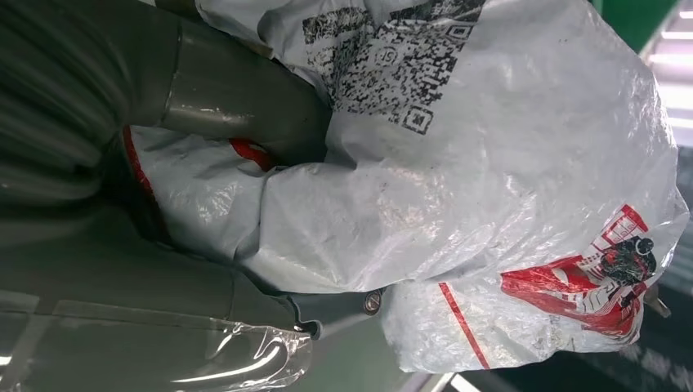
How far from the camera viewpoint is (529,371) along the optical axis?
0.873 feet

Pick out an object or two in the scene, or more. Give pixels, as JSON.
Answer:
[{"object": "crumpled bag", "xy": [489, 163]}]
